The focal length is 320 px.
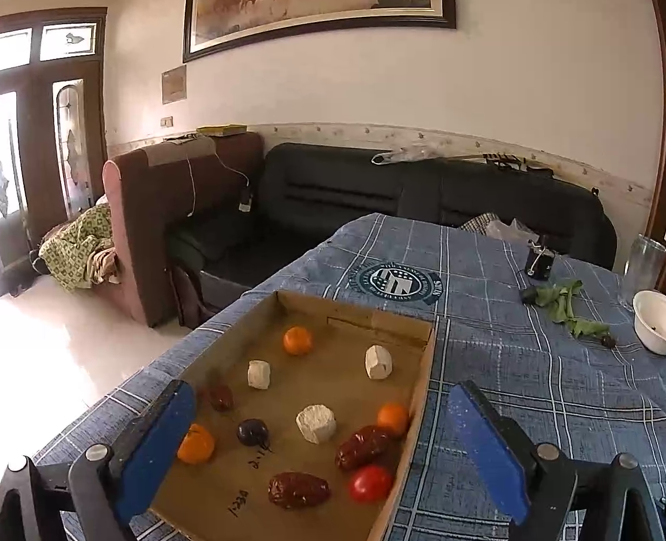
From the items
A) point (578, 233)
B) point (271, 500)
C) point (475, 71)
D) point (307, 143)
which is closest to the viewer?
point (271, 500)

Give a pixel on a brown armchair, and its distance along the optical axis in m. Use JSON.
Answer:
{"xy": [149, 230], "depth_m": 1.327}

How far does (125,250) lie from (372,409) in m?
1.45

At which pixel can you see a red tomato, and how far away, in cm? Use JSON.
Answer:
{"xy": [370, 484], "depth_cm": 19.1}

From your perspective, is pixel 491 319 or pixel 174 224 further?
pixel 174 224

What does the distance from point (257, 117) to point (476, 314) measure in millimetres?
1904

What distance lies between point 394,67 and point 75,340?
228.7 centimetres

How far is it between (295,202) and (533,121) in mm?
1297

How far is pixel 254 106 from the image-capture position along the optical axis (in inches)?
72.90

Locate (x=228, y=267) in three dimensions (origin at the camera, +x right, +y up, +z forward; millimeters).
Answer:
(-449, 18, 1343)

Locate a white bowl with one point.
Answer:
(664,328)

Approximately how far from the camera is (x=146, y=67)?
6.731 feet

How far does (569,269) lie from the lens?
591mm

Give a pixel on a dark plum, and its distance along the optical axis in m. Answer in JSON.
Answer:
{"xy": [252, 430], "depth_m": 0.234}

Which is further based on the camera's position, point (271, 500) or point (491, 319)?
point (491, 319)

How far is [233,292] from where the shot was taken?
1.27 meters

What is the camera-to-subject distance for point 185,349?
340 millimetres

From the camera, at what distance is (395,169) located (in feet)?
4.70

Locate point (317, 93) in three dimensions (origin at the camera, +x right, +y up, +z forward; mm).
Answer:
(-80, 1018, 1662)

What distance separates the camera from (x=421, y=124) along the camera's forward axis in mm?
1506

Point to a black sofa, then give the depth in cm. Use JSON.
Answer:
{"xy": [376, 200], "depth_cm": 148.3}

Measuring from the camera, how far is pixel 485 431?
0.256 ft

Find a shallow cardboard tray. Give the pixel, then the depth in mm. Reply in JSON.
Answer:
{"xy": [421, 389], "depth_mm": 278}
